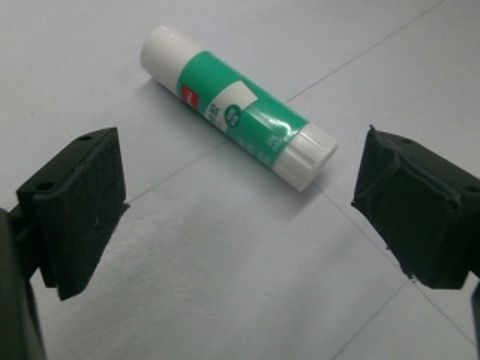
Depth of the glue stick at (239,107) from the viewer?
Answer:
13.1 cm.
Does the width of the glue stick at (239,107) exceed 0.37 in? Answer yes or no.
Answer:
Yes.
